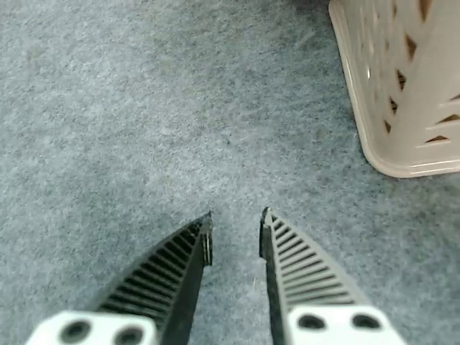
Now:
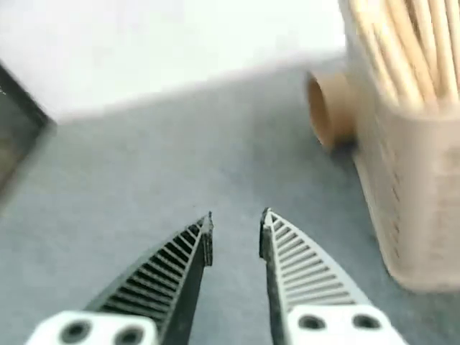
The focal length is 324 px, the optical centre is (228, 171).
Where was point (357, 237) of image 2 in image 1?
[328, 115]
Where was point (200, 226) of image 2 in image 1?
on the gripper
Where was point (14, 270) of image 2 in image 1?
out of view
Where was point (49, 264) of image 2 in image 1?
out of view
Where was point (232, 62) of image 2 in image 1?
out of view
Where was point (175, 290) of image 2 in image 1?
on the gripper
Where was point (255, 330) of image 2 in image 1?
hidden
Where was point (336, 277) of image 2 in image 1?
on the gripper
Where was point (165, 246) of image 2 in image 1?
on the gripper
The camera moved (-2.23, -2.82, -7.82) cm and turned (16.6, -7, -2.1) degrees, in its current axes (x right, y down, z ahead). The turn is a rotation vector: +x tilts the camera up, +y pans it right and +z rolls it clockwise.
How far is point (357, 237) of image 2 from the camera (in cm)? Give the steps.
In image 1: (328, 115)
Lens distortion: small
With the camera's turn undone = (328, 115) rotated by (-16.6, 7, 2.1) degrees = (373, 214)
Shift in y = 214 - 237 = -23 px
Pixels from centre = 214 - 171 = 43 px
Depth = (focal length * move down - pixels from centre * move ahead) / shift = (324 * (-2.82) - 43 * (-7.82)) / (-23) = (-913.68 - (-336.26)) / (-23) = -577.42 / (-23) = 25.1 cm
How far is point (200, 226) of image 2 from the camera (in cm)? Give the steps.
In image 1: it moves with the camera, so can't triangulate
Estimated depth: about 12.5 cm
